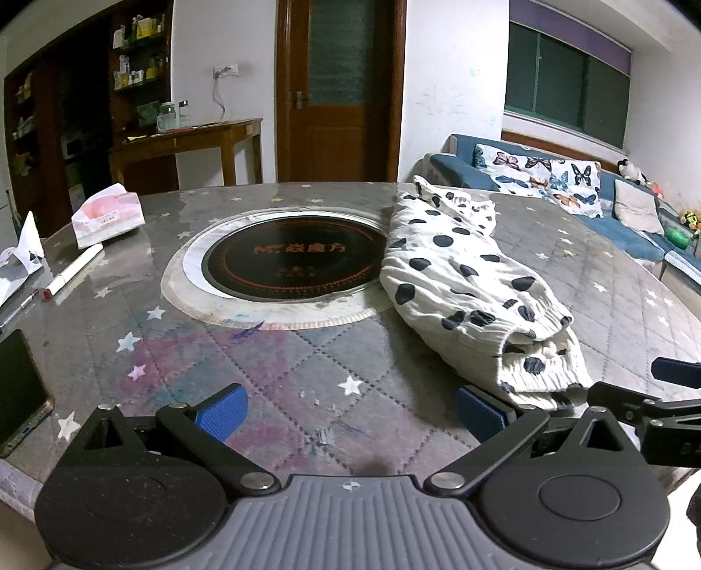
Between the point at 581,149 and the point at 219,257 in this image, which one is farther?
the point at 581,149

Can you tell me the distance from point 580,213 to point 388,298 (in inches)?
92.75

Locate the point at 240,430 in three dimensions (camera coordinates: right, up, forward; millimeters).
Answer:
(-66, -72, 176)

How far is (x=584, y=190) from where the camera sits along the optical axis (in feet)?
6.235

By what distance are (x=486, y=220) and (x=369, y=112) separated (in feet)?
6.873

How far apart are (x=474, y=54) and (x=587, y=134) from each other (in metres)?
1.822

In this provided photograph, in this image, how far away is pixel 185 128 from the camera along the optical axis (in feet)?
4.666

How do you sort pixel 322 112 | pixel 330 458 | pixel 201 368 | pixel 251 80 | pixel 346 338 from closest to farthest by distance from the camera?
1. pixel 330 458
2. pixel 201 368
3. pixel 346 338
4. pixel 251 80
5. pixel 322 112

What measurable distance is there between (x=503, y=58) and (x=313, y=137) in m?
1.568

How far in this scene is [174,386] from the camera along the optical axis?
0.649ft

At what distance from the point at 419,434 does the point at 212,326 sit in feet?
0.600

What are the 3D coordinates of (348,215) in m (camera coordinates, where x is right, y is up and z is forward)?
(-0.006, 0.142, 0.486)

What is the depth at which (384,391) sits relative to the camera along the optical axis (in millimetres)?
205

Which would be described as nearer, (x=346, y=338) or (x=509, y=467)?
(x=509, y=467)

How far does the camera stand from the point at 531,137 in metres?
2.140

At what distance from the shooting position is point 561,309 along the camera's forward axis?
218mm

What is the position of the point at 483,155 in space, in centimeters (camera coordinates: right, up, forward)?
(88.0, 102.3, 188.4)

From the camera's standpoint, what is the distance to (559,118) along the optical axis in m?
2.380

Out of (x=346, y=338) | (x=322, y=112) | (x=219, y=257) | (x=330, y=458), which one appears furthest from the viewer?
(x=322, y=112)

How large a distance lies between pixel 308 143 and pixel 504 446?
99.10 inches

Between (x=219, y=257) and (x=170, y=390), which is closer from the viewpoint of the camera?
(x=170, y=390)

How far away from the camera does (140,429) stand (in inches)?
3.03

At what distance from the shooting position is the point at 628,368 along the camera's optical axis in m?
0.213
